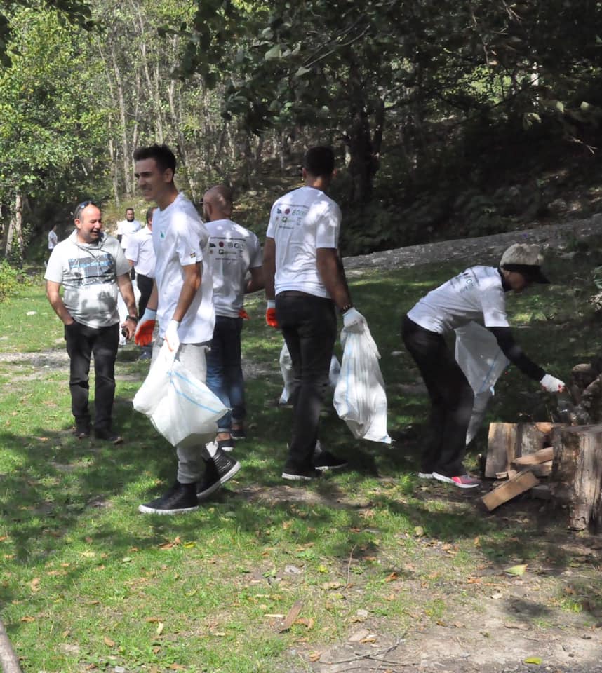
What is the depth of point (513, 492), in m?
5.824
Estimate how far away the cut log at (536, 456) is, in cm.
603.5
